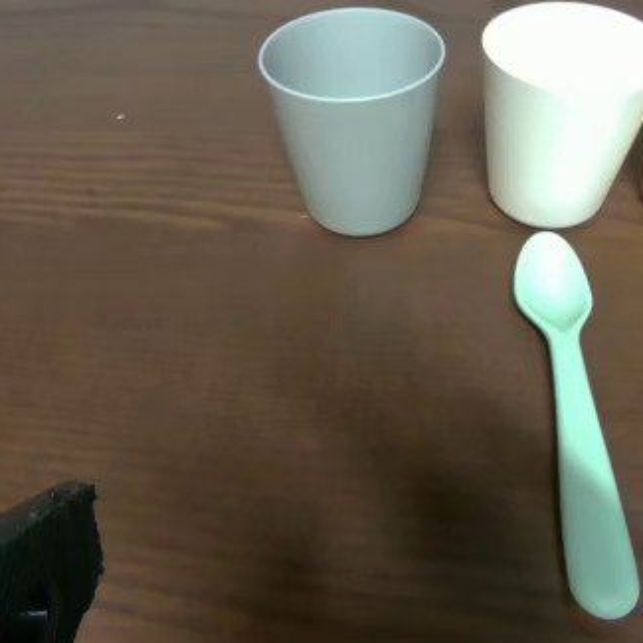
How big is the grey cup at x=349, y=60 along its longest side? 10.2cm.
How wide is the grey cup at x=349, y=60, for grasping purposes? 6.3cm.
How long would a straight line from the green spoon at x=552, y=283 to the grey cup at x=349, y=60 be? 14.0cm.
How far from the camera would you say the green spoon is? 28.1cm.
